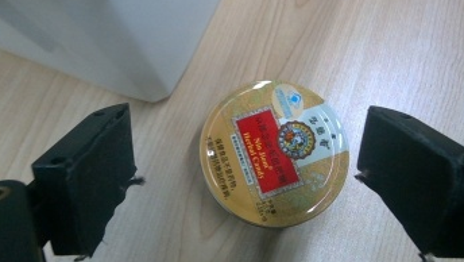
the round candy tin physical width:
67 mm
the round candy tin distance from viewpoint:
135 mm
